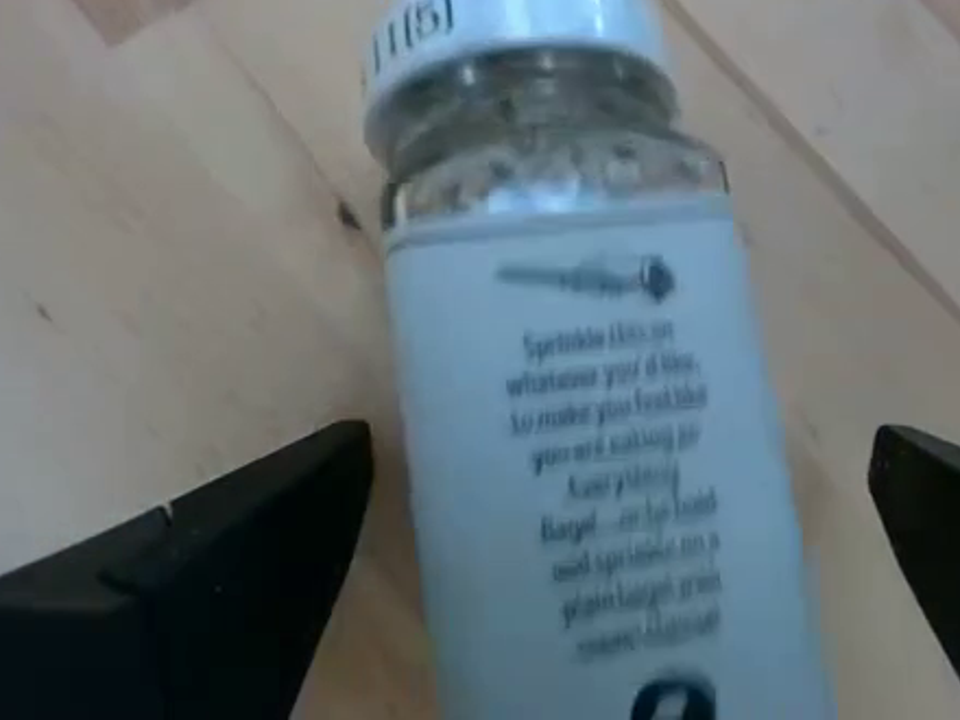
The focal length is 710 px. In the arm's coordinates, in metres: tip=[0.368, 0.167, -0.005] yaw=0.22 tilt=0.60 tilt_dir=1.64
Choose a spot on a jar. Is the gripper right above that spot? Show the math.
Jar: pixel (605, 516)
Where the gripper would land: (627, 453)
Error right in the image ≈ -0.010 m
Error up in the image ≈ -0.008 m
Image right, in the arm's axes = (cos(yaw), sin(yaw)) = (cos(0.22), sin(0.22)) = (0.976, 0.218)
Image up, in the arm's axes = (-sin(yaw), cos(yaw)) = (-0.218, 0.976)
Move = error right · image right + error up · image up = -0.010 · (0.976, 0.218) + (-0.008) · (-0.218, 0.976) = (-0.008, -0.010) m
Target = tip + move = (0.368, 0.167) + (-0.008, -0.010) = (0.360, 0.157) m
Length of the move = √((-0.008)² + (-0.010)²) = 0.013 m
Lined up (within 0.02 m)? 0.013 < 0.02, so yes
